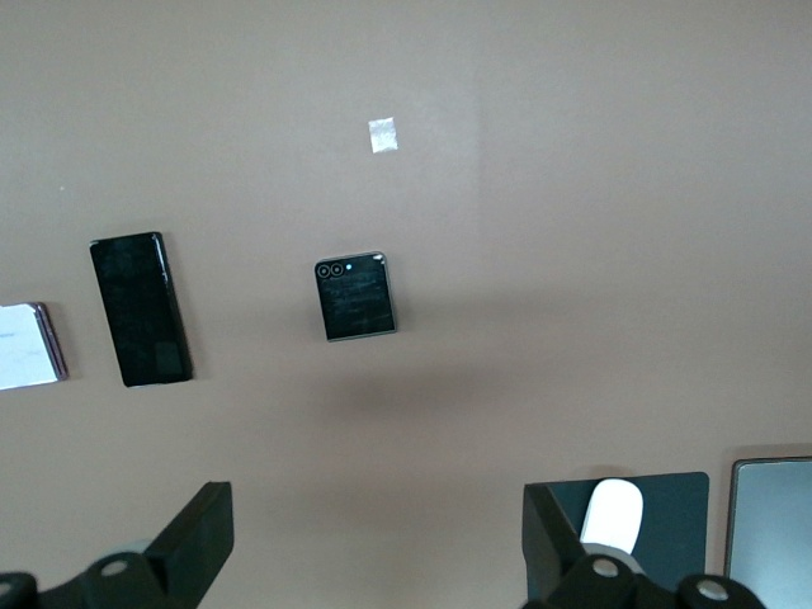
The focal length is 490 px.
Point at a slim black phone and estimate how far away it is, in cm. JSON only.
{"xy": [131, 263], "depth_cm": 49.8}
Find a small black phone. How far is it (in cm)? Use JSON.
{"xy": [353, 282], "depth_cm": 50.2}
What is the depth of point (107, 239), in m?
0.494
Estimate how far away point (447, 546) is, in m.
0.571
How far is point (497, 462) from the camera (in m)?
0.547
